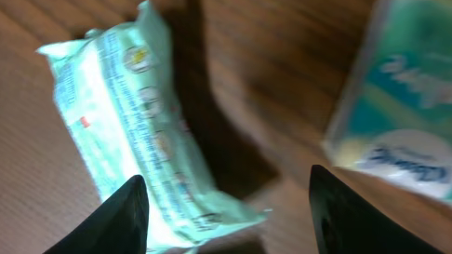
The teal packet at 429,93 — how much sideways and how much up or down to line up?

Right: 7.5 cm, up: 2.4 cm

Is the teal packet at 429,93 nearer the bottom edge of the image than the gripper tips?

No

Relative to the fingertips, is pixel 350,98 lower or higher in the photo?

Higher

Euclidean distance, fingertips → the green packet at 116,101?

5.8 cm

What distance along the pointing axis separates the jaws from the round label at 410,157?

1.9 cm

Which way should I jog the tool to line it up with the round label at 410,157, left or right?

Right

